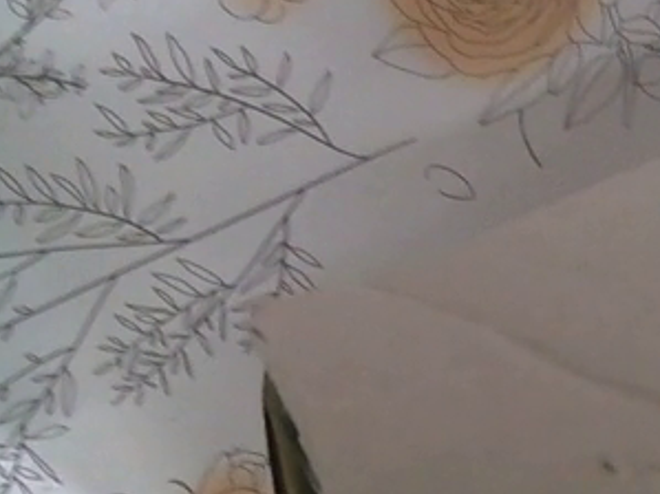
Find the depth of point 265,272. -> 6.7 inches
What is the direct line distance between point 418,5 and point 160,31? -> 2.0 inches
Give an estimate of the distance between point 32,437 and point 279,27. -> 3.7 inches
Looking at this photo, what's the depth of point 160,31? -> 6.7 inches
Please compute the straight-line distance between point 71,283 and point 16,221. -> 0.6 inches
